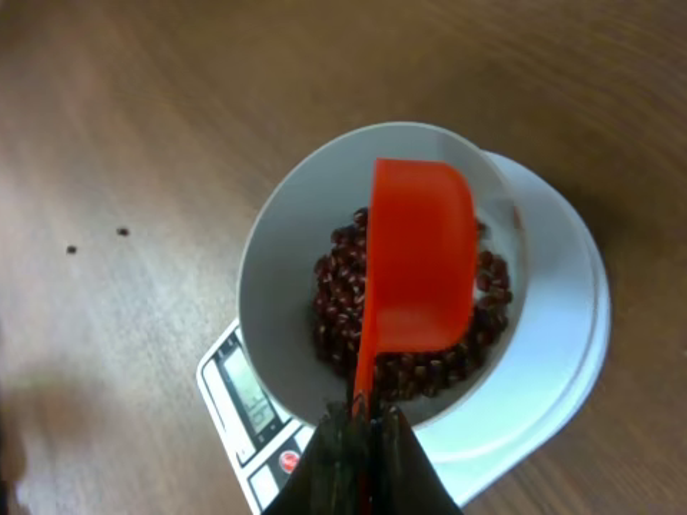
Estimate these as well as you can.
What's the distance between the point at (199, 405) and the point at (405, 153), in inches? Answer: ~9 inches
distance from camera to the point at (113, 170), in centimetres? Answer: ~44 centimetres
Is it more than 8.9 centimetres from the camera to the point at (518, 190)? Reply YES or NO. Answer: YES
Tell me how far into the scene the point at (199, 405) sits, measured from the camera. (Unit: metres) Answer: ~0.31 metres
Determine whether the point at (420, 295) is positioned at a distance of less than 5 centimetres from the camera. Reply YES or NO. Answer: NO
